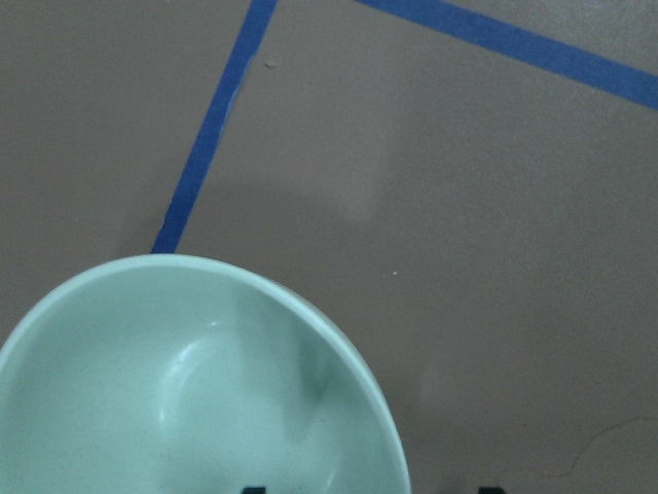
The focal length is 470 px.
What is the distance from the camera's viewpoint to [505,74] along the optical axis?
0.540ft

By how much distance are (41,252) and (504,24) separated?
206mm

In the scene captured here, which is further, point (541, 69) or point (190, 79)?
point (190, 79)

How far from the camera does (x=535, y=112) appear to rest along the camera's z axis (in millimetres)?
163

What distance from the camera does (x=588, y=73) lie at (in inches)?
6.26

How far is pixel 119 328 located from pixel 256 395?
56 mm

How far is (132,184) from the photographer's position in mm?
196

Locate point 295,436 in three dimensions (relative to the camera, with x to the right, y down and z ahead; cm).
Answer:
(-1.3, 7.2, 18.0)

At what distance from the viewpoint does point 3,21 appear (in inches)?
8.07

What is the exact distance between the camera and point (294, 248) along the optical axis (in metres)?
0.183

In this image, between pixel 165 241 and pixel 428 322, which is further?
pixel 165 241

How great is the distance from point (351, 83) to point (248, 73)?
4.1cm

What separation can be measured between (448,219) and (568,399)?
75mm

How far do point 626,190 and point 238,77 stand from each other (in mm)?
145

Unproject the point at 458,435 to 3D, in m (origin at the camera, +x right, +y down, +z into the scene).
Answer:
(0.047, 0.069, 0.173)

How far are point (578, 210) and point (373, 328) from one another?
82mm

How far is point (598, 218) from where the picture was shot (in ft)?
0.526

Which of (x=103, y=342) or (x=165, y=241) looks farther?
(x=165, y=241)

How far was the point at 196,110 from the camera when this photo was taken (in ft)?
0.618

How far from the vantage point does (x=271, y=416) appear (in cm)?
18.1

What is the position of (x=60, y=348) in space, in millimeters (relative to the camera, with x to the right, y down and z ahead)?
(-88, 34, 155)
